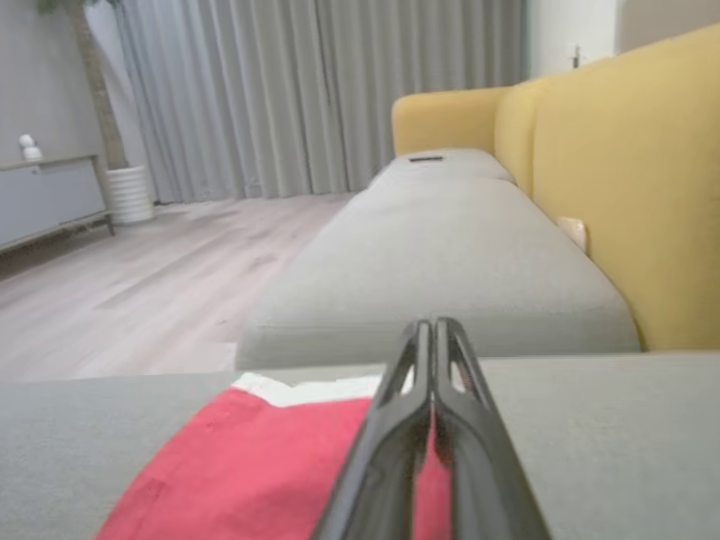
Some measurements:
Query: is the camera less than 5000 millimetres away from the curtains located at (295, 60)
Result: Yes.
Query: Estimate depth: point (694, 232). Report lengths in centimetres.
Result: Roughly 49.2 centimetres.
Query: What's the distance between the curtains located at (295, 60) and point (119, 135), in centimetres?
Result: Roughly 133.5 centimetres.
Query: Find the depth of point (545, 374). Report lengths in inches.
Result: Roughly 14.6 inches.
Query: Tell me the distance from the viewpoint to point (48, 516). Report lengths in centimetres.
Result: Roughly 29.3 centimetres.
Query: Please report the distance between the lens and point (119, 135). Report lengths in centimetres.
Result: Roughly 345.4 centimetres.
